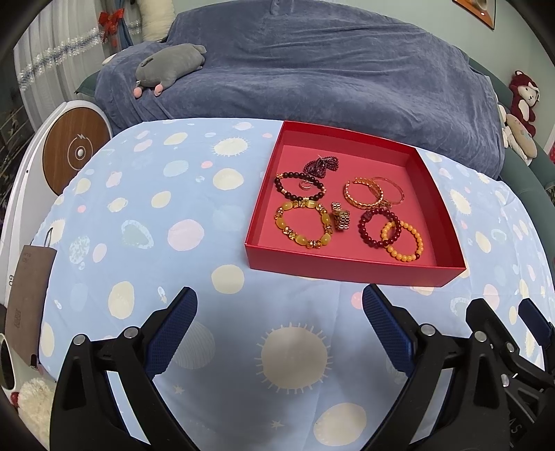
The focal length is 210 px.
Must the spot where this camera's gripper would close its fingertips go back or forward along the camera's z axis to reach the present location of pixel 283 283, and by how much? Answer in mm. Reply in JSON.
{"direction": "forward", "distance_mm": 80}

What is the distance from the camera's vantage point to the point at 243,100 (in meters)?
0.74

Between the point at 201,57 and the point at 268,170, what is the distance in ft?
3.83

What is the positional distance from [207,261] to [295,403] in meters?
0.17

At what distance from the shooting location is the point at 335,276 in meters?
0.20

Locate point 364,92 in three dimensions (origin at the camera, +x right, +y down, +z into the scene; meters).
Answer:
(0.365, -0.565, 0.724)

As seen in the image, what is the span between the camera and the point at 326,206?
0.28 meters

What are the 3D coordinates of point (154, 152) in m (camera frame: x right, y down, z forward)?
(-0.244, -0.144, 0.354)

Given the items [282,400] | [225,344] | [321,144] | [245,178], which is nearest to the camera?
[282,400]

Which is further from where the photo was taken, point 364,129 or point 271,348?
point 364,129

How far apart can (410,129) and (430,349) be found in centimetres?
94.2

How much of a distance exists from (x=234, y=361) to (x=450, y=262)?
26.1 cm

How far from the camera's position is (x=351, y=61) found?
82.3 cm

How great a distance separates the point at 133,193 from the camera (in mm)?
286

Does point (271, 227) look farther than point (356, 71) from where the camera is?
No

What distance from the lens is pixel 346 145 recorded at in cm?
33.5

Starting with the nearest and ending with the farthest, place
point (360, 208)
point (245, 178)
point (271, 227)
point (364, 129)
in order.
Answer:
point (271, 227) < point (360, 208) < point (245, 178) < point (364, 129)

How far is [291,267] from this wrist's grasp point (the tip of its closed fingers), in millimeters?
71

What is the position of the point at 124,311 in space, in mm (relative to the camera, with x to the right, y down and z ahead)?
(-170, 95, 177)

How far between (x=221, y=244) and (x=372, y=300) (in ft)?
0.60

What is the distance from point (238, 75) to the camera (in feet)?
2.66

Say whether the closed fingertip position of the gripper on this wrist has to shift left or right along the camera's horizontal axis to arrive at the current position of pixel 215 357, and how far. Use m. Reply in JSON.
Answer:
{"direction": "left", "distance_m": 0.057}

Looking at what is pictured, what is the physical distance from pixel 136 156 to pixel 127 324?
328 millimetres

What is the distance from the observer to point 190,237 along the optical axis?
0.790 feet

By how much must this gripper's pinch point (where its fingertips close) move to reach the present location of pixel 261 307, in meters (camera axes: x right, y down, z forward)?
(-0.015, 0.044, 0.065)

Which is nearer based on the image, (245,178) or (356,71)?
(245,178)

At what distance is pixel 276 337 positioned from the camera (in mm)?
178
